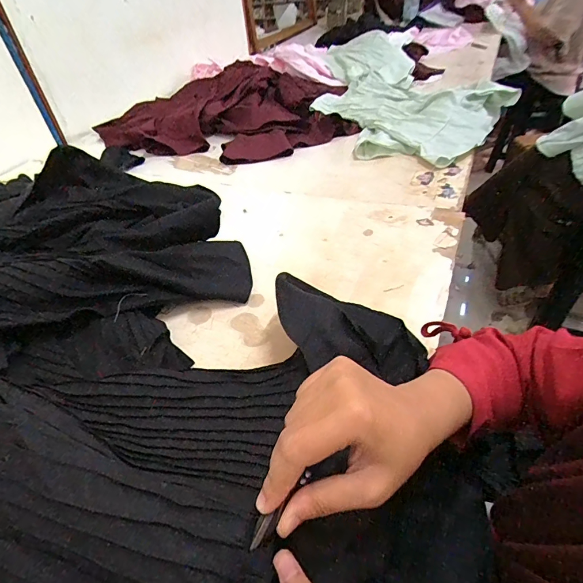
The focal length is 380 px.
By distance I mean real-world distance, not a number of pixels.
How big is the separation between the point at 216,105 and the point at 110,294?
807mm

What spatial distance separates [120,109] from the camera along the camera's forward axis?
54.16 inches

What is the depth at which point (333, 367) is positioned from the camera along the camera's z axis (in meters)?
0.237

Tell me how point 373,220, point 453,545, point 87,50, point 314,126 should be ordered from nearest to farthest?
point 453,545 < point 373,220 < point 314,126 < point 87,50

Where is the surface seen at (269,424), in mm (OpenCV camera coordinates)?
(-20, 118, 335)

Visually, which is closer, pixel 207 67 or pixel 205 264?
pixel 205 264

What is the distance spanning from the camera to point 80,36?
1187mm

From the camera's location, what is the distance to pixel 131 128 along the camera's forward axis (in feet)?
3.416

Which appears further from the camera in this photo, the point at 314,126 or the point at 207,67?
the point at 207,67

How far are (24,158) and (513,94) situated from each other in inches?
53.29

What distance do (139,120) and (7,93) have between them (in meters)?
0.322

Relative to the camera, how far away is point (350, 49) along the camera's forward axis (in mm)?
1334

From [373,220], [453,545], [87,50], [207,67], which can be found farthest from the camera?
[207,67]

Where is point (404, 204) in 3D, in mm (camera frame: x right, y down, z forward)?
(217, -166, 726)

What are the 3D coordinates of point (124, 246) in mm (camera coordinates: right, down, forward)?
(-253, -68, 573)

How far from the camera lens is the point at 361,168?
868 millimetres

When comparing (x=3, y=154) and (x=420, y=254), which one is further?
(x=3, y=154)

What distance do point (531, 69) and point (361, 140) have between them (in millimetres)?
1246

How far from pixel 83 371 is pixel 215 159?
2.165ft

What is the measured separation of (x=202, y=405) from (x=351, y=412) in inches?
8.20

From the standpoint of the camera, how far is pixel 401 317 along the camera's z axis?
0.511m

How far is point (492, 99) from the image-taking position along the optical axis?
1025 mm

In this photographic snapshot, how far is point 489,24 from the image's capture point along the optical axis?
150.0 cm
